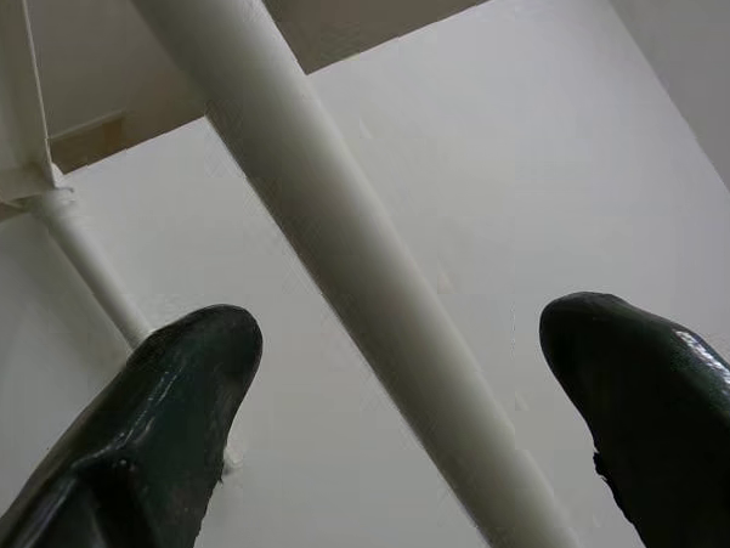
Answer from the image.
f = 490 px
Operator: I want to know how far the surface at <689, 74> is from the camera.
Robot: Approx. 886 mm.
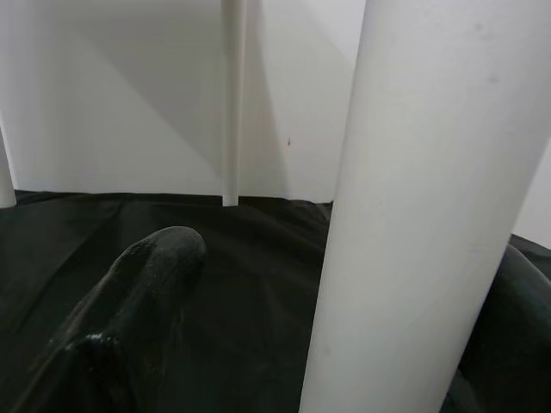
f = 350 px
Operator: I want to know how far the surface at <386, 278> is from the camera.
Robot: Approx. 65 mm.
